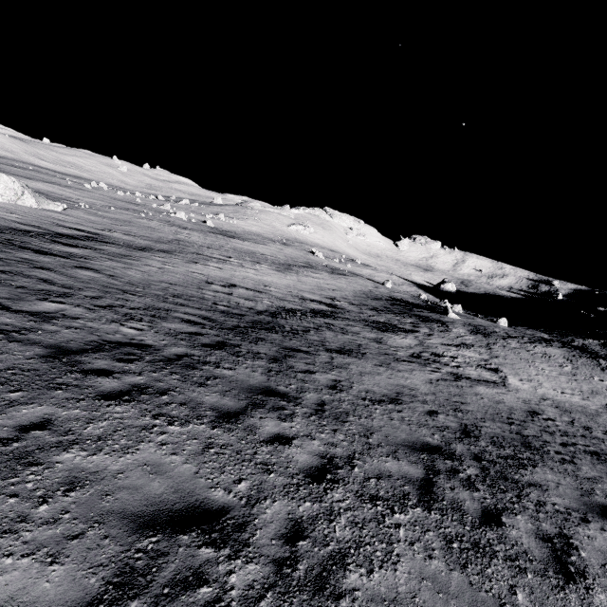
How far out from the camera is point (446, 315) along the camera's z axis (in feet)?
104

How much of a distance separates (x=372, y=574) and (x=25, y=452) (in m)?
4.83

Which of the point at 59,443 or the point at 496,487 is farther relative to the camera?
the point at 496,487

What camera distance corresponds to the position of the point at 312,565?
3732 millimetres

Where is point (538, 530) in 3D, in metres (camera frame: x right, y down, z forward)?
(4.34, 4.20, 5.62)

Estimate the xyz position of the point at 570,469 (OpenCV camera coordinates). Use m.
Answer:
(7.57, 4.69, 8.61)

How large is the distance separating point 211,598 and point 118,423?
10.4ft

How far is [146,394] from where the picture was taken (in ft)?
20.4

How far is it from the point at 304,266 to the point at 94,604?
40466 mm

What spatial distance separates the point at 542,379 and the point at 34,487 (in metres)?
23.3

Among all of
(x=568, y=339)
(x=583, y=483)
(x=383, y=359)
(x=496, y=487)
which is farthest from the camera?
(x=568, y=339)

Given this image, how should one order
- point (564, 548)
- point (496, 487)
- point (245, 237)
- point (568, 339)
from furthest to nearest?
point (245, 237) → point (568, 339) → point (496, 487) → point (564, 548)

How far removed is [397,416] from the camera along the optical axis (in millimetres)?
8727

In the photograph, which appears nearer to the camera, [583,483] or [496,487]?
[496,487]

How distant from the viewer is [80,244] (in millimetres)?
19094

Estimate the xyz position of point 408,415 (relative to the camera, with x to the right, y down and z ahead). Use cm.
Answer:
(311, 333, 900)

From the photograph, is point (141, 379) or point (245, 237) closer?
point (141, 379)

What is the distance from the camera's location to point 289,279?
100ft

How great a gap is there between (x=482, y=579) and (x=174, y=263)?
2240cm

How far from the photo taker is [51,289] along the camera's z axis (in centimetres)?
1055

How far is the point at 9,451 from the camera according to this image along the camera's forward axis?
4.01m

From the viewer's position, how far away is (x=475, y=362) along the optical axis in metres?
18.8

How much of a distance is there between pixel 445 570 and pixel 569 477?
648cm
